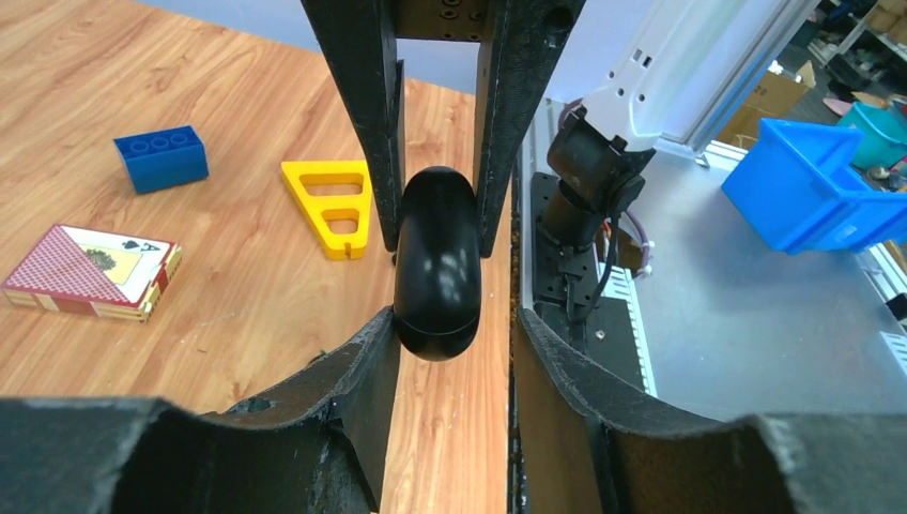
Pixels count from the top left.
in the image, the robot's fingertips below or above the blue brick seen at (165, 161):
below
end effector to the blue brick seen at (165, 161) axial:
25cm
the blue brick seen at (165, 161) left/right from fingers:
27cm left
